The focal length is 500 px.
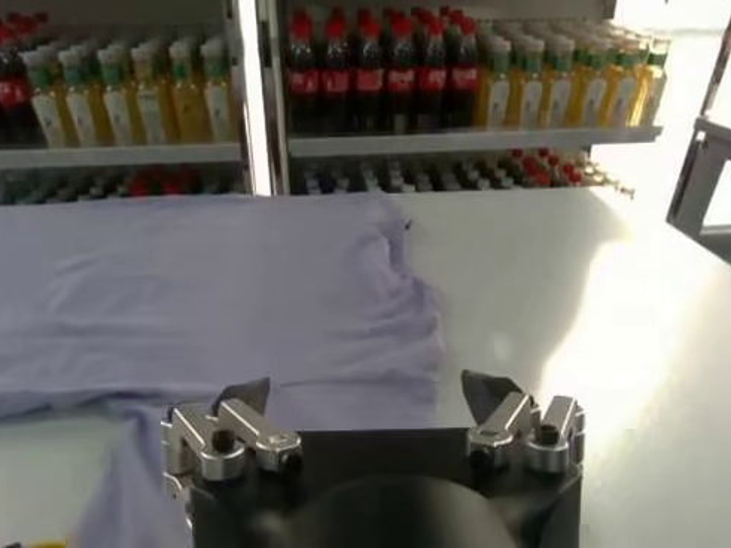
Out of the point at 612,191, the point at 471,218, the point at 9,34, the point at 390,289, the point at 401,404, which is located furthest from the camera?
the point at 9,34

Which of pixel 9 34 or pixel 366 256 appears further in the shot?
pixel 9 34

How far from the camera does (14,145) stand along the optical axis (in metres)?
1.065

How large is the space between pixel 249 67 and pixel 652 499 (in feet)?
2.994

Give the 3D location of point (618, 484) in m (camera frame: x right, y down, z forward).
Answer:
(0.140, 0.117, 0.273)

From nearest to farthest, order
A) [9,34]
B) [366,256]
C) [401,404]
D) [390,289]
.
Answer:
[401,404], [390,289], [366,256], [9,34]

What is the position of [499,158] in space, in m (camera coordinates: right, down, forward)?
(0.378, -0.326, 1.405)

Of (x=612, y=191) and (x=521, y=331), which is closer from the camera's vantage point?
(x=521, y=331)

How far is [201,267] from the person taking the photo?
1.551 feet

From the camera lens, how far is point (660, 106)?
115.9cm

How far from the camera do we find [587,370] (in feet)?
1.161

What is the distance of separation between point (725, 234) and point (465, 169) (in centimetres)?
161.1

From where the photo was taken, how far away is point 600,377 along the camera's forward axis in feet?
1.142

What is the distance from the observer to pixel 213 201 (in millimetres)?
608

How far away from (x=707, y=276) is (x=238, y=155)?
92.4cm

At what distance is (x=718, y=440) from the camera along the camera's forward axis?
30.0 centimetres

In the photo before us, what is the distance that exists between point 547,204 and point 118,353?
1.633ft

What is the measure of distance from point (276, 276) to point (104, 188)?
1037 millimetres

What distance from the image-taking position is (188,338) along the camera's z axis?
1.244 ft

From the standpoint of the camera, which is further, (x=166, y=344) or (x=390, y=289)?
(x=390, y=289)

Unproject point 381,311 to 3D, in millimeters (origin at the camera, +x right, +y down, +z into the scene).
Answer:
(13, 32, 411)

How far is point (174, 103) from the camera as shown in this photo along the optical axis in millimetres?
1069

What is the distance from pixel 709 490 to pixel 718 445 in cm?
3.8
